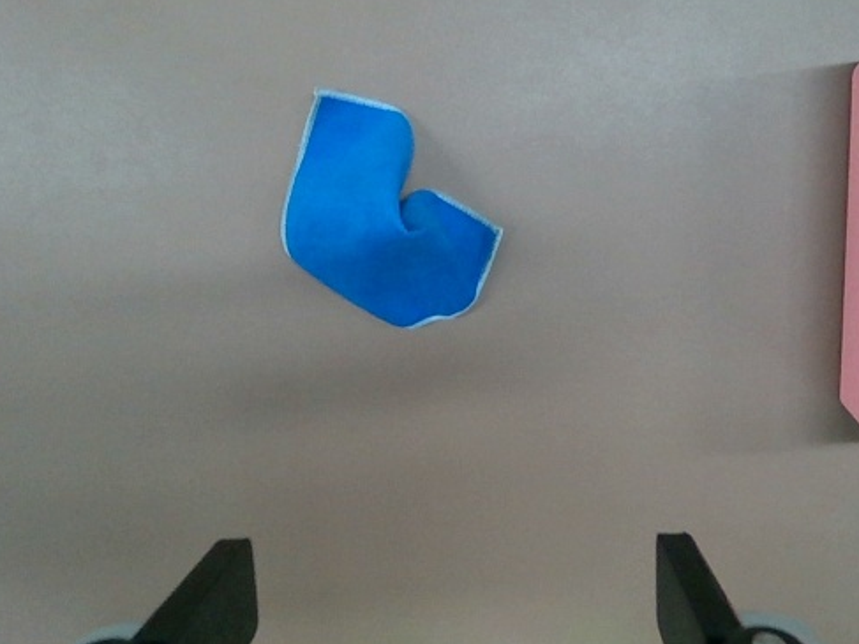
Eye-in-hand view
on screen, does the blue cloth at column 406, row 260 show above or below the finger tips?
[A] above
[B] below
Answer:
[A] above
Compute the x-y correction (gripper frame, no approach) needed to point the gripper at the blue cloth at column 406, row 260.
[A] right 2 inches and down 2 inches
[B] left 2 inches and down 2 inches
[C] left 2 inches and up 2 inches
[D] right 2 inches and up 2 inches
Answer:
[C] left 2 inches and up 2 inches
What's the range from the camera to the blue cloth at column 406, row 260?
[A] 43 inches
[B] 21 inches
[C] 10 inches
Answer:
[B] 21 inches
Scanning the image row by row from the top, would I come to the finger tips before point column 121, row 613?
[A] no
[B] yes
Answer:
[B] yes
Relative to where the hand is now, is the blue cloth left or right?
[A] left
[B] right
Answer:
[A] left
